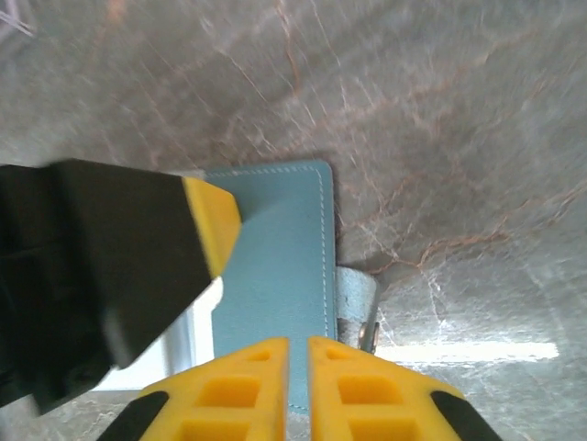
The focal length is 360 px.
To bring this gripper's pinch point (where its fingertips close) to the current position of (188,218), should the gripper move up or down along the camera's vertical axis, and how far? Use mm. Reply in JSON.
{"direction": "up", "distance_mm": 35}

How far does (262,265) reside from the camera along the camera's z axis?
0.493 ft

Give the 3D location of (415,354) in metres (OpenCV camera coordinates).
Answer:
(0.046, 0.053, 0.139)

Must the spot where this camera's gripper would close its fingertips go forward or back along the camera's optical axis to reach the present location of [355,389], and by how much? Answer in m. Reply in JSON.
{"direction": "back", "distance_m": 0.023}

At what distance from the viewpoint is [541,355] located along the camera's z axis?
12.2cm

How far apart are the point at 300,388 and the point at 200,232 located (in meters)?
0.087

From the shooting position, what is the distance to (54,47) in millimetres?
184

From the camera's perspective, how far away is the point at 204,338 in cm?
16.3

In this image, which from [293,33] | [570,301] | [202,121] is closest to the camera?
[570,301]

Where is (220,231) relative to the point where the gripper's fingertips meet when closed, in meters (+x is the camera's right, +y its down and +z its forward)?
(-0.027, -0.030, 0.033)

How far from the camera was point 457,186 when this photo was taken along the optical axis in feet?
0.408

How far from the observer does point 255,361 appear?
0.076 m

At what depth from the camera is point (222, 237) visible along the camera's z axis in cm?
12.7

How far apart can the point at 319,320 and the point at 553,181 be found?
0.314ft

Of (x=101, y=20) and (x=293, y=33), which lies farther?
(x=101, y=20)

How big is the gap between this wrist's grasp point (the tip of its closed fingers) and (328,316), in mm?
53

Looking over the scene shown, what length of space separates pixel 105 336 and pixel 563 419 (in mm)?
151

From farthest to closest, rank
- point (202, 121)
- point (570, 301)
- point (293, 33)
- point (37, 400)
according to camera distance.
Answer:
point (202, 121)
point (293, 33)
point (570, 301)
point (37, 400)

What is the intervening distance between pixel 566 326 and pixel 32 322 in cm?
15.9

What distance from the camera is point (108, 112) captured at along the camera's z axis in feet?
0.582

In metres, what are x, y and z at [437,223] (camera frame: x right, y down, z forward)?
(0.051, 0.002, 0.129)

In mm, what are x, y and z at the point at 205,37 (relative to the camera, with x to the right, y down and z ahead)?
(-39, -77, 152)

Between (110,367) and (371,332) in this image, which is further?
(371,332)

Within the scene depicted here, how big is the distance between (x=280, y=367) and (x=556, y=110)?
0.369 ft

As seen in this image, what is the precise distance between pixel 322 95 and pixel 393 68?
0.089 ft

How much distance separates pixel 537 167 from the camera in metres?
0.115

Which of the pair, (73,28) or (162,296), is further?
(73,28)
